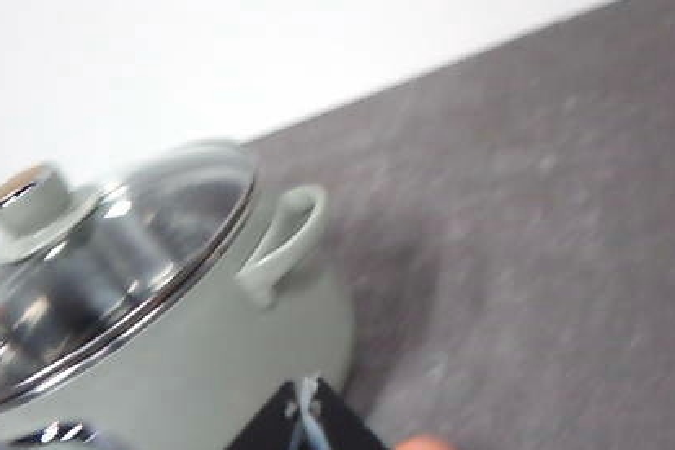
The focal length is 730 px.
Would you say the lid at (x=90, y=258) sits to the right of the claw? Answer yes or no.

no

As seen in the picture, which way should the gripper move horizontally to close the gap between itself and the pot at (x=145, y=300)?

left

